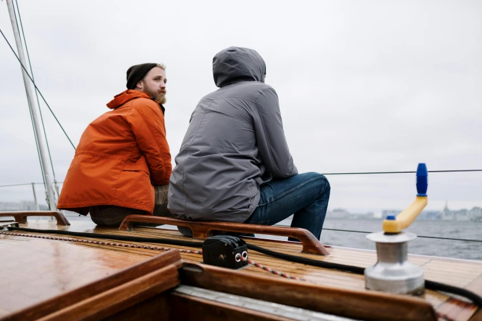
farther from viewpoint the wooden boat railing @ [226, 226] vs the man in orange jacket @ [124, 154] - the man in orange jacket
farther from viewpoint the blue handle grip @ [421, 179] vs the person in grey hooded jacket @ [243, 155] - the person in grey hooded jacket
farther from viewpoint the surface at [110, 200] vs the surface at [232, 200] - the surface at [110, 200]
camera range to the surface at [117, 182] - 3.60 m
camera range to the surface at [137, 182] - 3.64 m
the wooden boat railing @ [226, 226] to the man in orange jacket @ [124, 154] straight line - 0.98 m
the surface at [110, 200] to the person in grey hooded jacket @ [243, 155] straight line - 0.94 m
